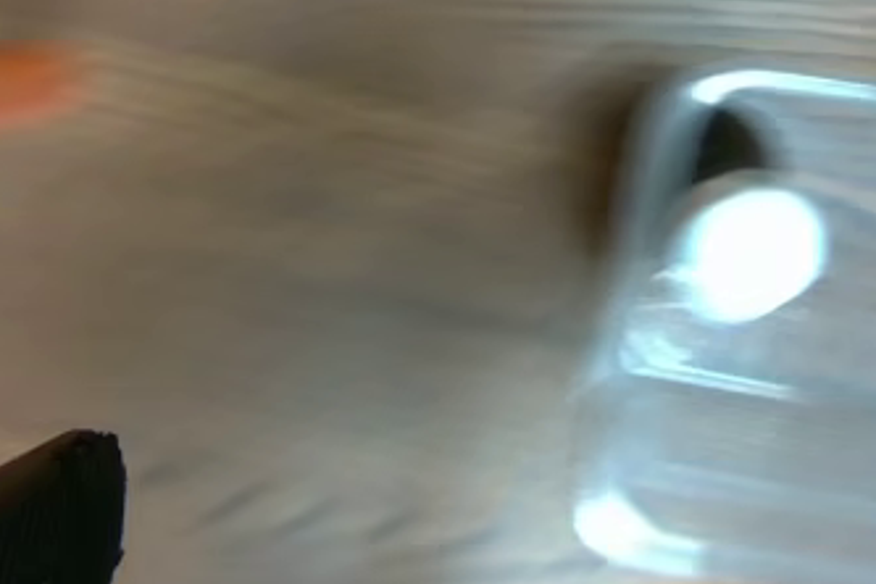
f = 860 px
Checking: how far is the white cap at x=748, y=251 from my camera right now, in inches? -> Around 7 in.
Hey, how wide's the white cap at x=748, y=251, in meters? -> Around 0.03 m.
